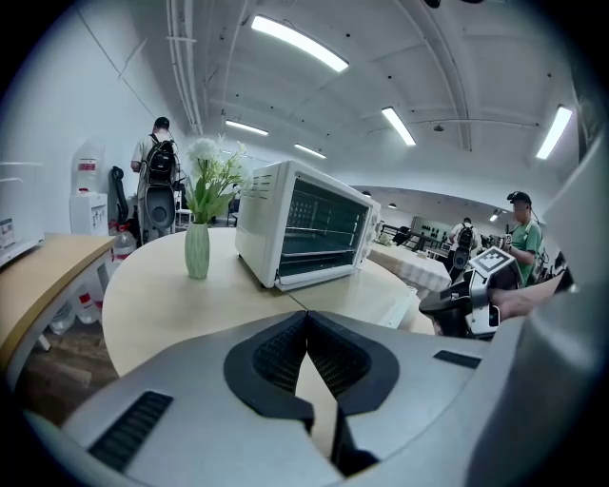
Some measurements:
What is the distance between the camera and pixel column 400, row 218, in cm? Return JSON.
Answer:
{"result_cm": 496.2}
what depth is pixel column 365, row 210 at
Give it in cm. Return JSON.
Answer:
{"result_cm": 46.7}
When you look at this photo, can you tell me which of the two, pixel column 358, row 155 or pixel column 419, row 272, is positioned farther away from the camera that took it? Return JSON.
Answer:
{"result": "pixel column 358, row 155"}
